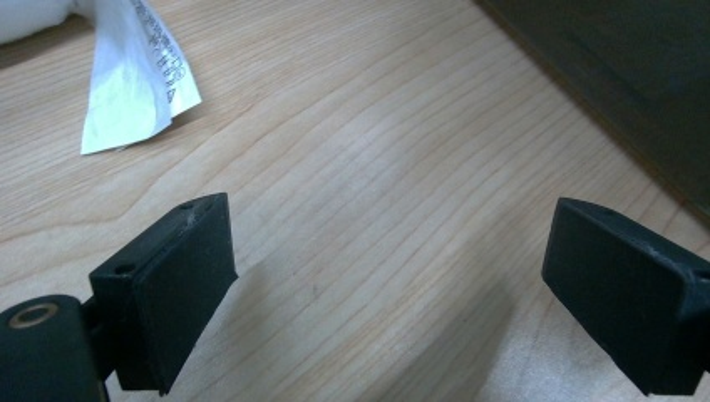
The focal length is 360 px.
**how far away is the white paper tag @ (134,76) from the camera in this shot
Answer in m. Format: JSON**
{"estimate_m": 0.132}

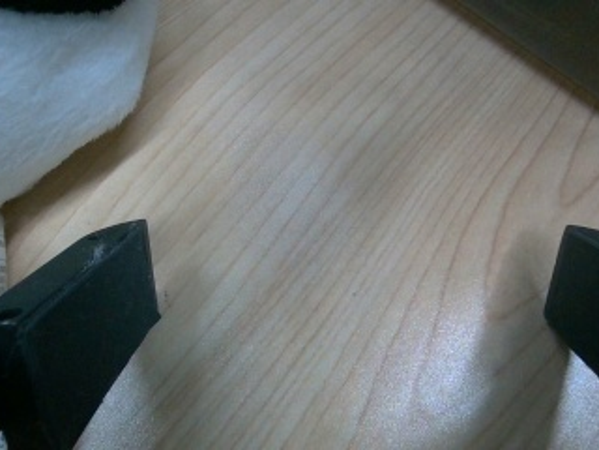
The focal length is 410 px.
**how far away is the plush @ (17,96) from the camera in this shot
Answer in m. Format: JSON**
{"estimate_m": 0.074}

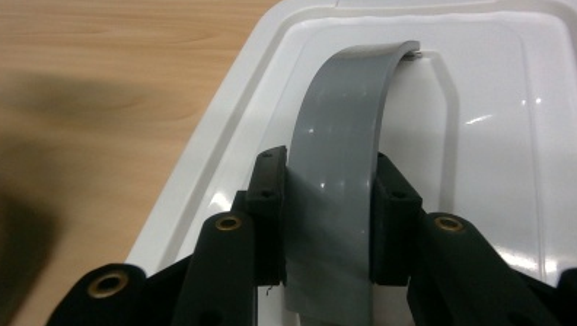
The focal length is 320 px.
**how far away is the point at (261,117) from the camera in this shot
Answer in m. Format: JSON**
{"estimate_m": 0.176}

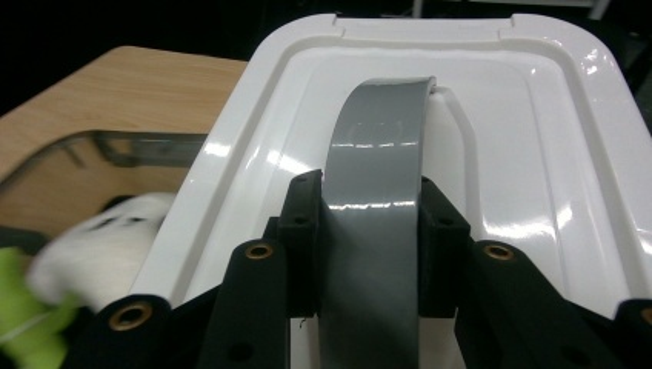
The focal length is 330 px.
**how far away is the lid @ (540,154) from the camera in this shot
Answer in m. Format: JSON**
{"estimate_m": 0.161}

